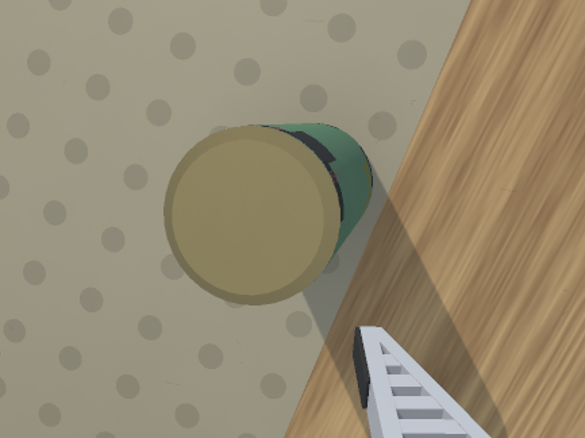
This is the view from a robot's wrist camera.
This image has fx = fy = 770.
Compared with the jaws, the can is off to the right.
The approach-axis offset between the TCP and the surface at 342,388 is six inches.
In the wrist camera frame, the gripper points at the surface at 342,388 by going down.
